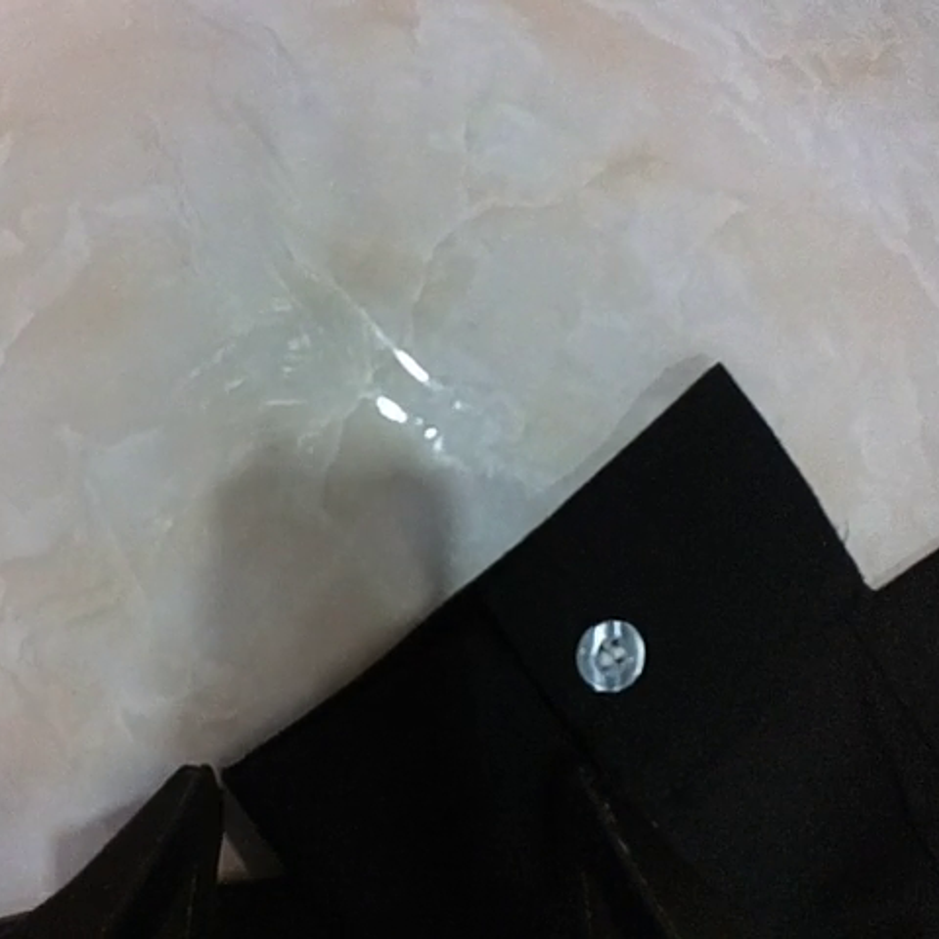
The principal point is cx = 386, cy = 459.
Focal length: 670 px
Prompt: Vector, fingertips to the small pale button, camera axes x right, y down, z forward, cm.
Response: (3.6, -2.1, 0.8)

